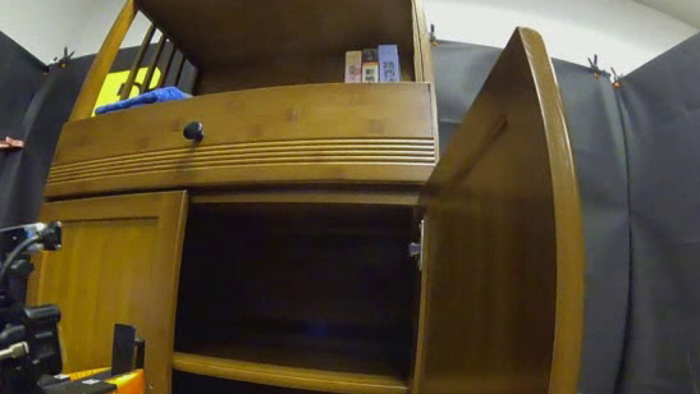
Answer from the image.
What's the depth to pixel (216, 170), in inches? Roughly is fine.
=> 18
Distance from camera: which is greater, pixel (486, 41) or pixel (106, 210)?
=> pixel (486, 41)
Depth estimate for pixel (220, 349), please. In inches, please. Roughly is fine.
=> 19
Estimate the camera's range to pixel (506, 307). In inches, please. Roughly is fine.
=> 6
